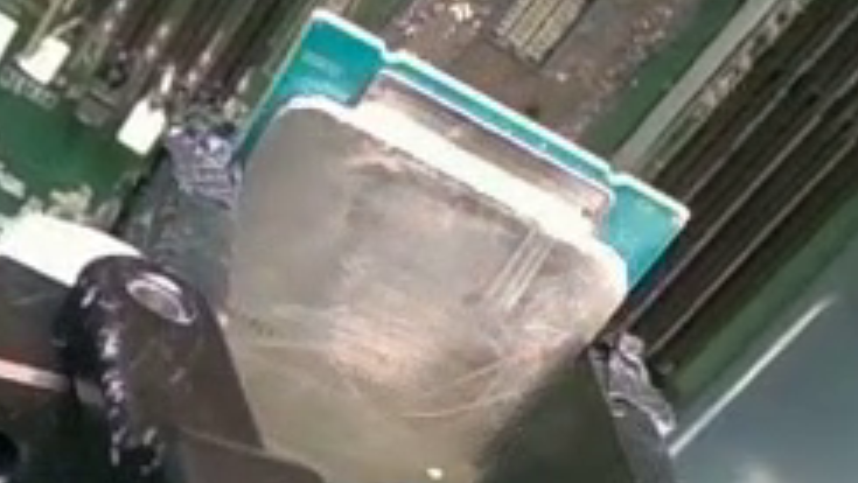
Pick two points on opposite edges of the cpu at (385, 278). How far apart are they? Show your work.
Actual size ≈ 3.9 cm
Opposite edges: (235, 195), (547, 369)
Apparent size = √((547 − 235)² + (369 − 195)²) = 357 px
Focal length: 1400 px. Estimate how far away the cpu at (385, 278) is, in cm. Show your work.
Depth = focal length × actual size / apparent size = 1400 × 3.9 / 357 = 15.3 cm
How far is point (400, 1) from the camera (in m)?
0.282
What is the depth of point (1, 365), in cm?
10.4
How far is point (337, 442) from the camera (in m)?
0.158
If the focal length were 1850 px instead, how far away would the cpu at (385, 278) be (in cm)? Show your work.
Depth = focal length × actual size / apparent size = 1850 × 3.9 / 357 = 20.2 cm
